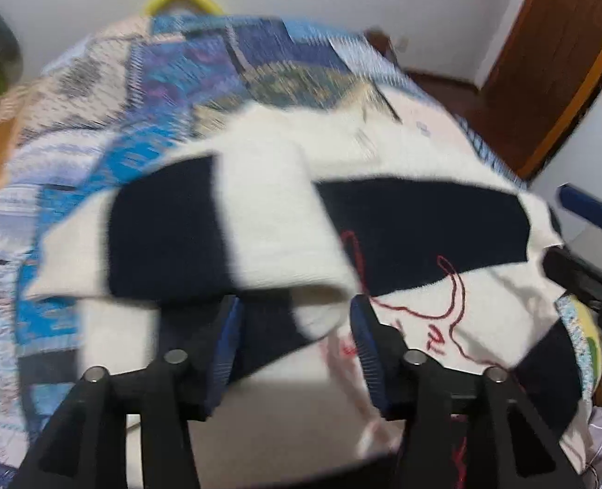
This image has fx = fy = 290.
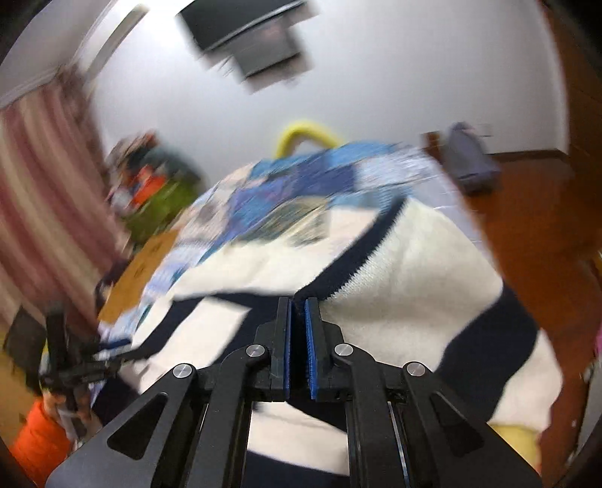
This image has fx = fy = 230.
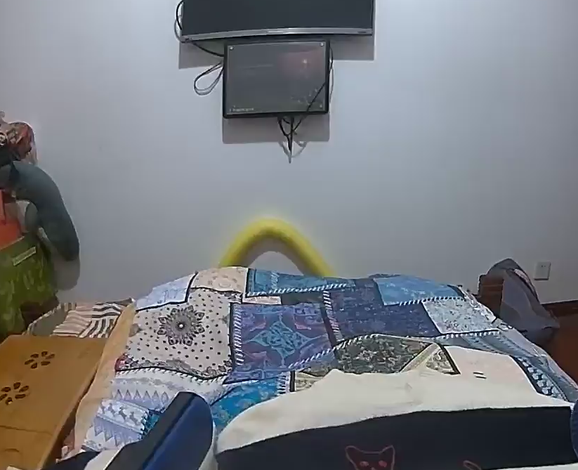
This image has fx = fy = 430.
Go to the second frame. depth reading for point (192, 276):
15.6 in
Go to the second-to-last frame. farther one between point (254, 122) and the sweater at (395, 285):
point (254, 122)
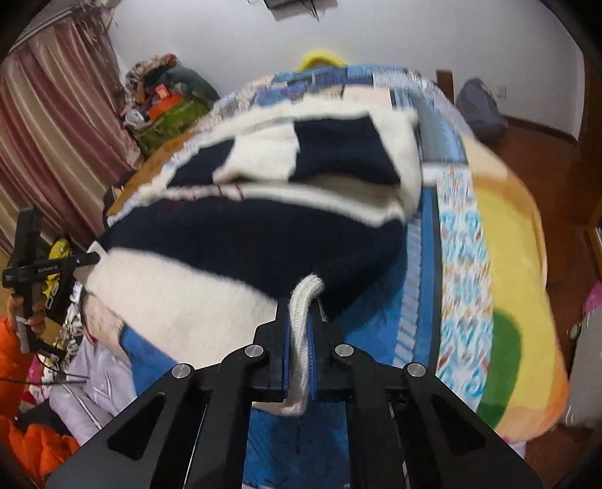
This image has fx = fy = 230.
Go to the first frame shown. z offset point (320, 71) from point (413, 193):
4.3 in
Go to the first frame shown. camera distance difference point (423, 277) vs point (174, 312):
2.0 in
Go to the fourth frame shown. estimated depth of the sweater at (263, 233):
6.6 in
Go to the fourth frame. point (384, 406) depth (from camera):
2.0 in
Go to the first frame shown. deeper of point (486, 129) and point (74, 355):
point (486, 129)
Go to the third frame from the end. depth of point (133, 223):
62.2 in
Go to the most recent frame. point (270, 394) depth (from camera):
2.6 in
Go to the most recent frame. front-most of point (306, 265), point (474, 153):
point (306, 265)
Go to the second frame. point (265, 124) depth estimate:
53.4 in
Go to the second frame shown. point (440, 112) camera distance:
40.5 in
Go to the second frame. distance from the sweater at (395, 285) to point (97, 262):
78.9 in
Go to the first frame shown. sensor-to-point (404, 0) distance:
42.7 in
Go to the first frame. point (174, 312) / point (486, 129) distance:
80.3 in
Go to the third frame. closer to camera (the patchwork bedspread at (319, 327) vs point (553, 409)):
point (553, 409)
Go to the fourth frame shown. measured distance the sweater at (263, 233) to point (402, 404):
5.5 in
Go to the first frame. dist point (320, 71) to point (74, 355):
17.3 in
